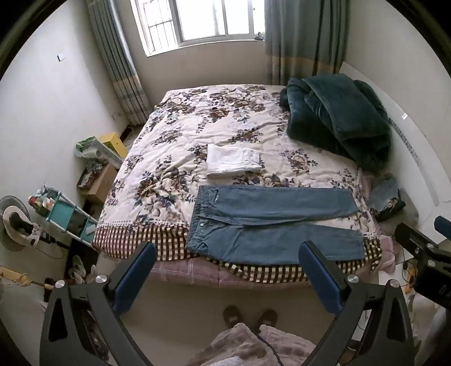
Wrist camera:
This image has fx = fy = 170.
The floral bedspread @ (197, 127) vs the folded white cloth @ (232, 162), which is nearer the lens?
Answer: the folded white cloth
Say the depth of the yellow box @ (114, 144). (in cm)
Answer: 160.6 cm
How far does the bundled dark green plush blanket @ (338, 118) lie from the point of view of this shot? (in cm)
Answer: 81.7 cm
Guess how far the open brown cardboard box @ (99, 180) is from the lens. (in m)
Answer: 1.407 m
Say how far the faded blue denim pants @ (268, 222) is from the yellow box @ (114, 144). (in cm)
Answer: 180.7 cm
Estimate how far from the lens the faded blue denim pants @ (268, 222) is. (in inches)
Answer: 29.2 in
